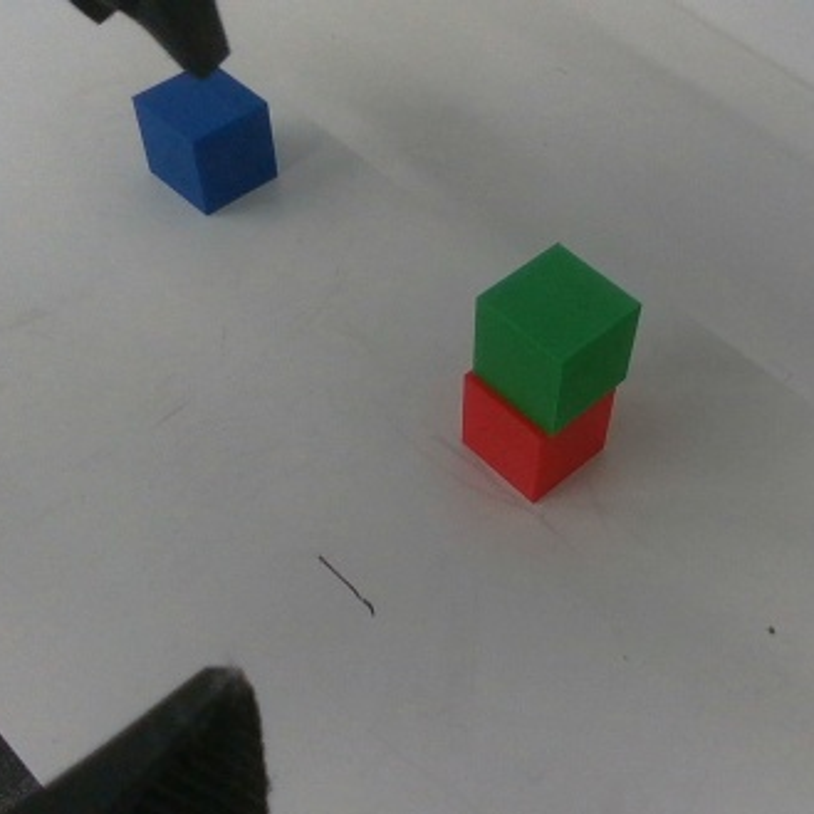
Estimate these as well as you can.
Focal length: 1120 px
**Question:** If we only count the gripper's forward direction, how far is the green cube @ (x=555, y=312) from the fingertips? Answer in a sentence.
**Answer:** For the fingertips to be even with the green cube @ (x=555, y=312), the arm must advance 13.7 in.

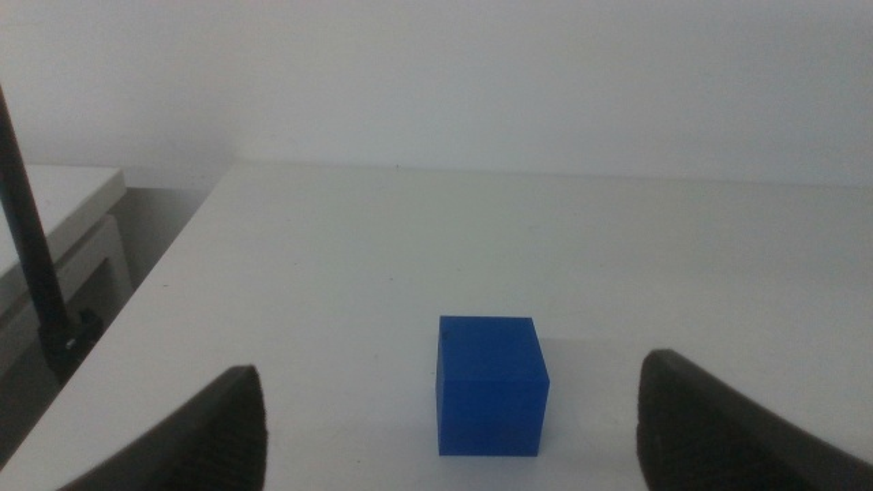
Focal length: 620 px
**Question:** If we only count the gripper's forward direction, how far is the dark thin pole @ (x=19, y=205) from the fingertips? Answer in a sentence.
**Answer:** For the fingertips to be even with the dark thin pole @ (x=19, y=205), the arm must advance 11.9 in.

